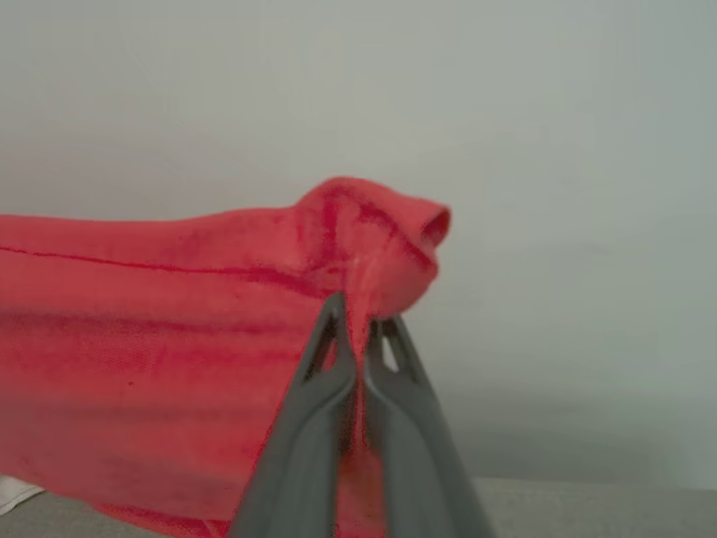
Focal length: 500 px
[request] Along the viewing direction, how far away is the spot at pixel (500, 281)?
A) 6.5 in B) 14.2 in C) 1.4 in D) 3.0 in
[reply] B
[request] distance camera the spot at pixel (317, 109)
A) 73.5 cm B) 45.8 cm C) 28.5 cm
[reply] C
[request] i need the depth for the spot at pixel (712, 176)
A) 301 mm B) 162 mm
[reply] A
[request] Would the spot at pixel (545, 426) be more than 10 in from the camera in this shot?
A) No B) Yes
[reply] B
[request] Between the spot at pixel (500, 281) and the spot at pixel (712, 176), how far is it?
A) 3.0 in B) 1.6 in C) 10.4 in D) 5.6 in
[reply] D
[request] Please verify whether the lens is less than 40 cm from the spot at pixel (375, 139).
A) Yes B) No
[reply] A
